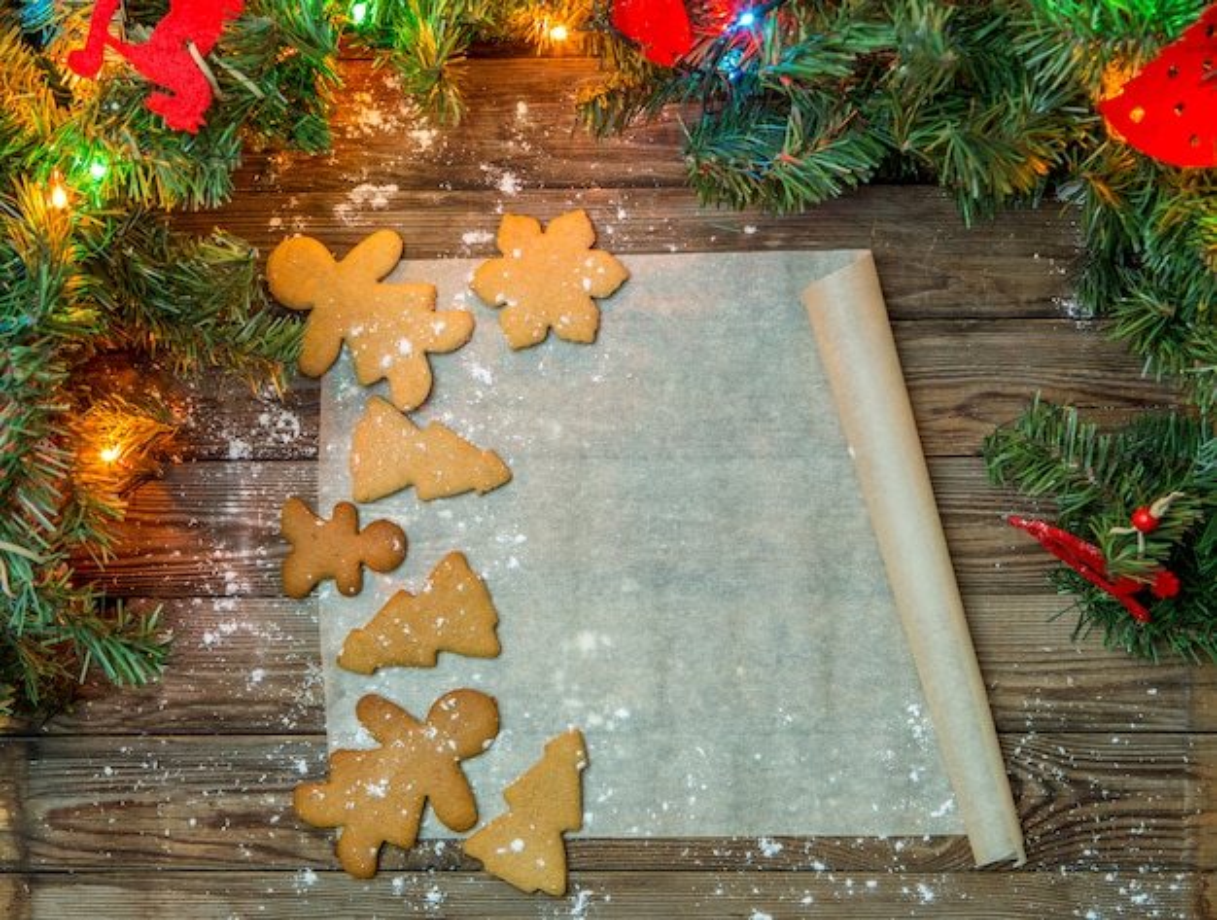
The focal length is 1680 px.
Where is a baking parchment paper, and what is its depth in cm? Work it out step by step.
Location: (669, 563)
Opposite edges: (448, 265), (978, 860)
Apparent size = sqrt((978 - 448)**2 + (860 - 265)**2) = 797 px
Real size ~ 37.8 cm
Depth = focal length * real size / apparent size = 1680 * 37.8 / 797 = 79.7 cm
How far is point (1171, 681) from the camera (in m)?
0.79
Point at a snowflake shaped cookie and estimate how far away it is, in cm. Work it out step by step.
Location: (549, 279)
Opposite edges: (475, 292), (623, 265)
Apparent size = sqrt((623 - 475)**2 + (292 - 265)**2) = 150 px
Real size ~ 7.1 cm
Depth = focal length * real size / apparent size = 1680 * 7.1 / 150 = 79.5 cm
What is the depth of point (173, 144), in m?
0.71
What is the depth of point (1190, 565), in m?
0.75
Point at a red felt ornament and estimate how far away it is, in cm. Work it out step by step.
Location: (1097, 566)
Opposite edges: (1011, 518), (1173, 596)
Apparent size = sqrt((1173 - 1011)**2 + (596 - 518)**2) = 180 px
Real size ~ 8.0 cm
Depth = focal length * real size / apparent size = 1680 * 8.0 / 180 = 74.7 cm
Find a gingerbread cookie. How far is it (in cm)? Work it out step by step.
Location: (366, 314)
Opposite edges: (273, 251), (430, 364)
Apparent size = sqrt((430 - 273)**2 + (364 - 251)**2) = 193 px
Real size ~ 9.2 cm
Depth = focal length * real size / apparent size = 1680 * 9.2 / 193 = 80.1 cm
